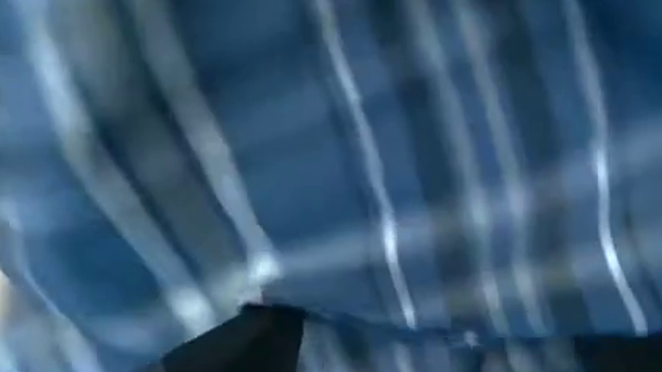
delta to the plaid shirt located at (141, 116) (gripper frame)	5.8 centimeters to the left, 4.5 centimeters up and 0.1 centimeters forward
